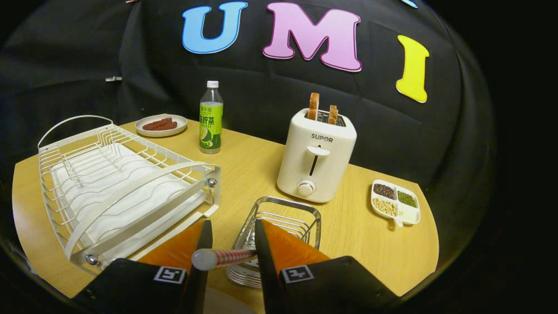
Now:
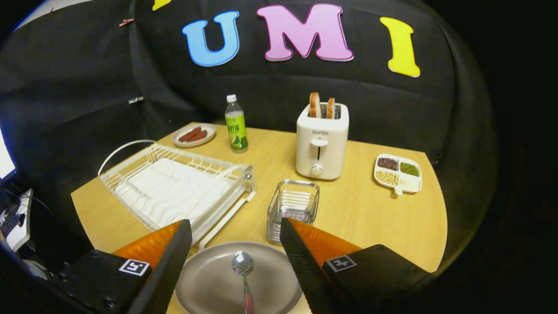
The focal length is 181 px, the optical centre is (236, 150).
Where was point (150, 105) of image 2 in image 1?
[126, 87]
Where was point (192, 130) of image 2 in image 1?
[161, 120]
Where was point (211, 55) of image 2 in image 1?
[204, 42]
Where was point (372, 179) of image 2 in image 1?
[367, 207]
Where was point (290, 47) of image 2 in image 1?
[293, 47]
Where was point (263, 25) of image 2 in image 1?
[270, 19]
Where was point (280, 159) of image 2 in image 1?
[257, 168]
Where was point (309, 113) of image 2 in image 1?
[307, 115]
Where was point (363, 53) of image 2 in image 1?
[372, 67]
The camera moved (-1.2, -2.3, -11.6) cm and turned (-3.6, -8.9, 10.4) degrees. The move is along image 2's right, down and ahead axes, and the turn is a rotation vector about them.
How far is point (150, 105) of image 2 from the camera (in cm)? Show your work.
Match in image 1: (126, 87)
Lens distortion: too large to triangulate
Depth: about 98.5 cm
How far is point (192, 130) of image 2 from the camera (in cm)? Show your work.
Match in image 1: (161, 120)
Lens distortion: too large to triangulate
Depth: about 78.7 cm
